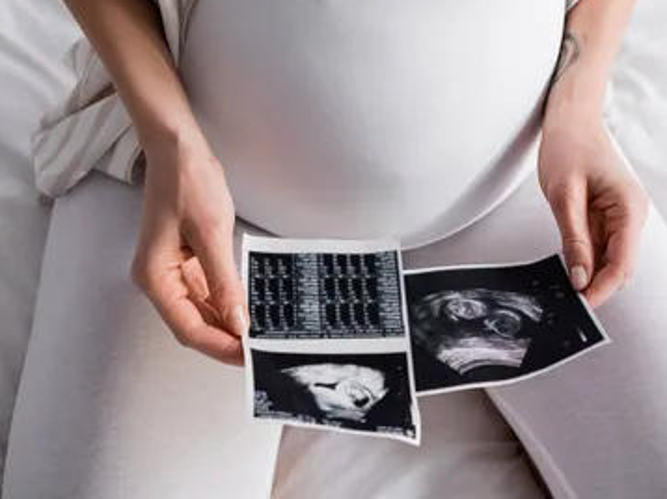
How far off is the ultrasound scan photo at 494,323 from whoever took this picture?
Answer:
roughly 1.2m
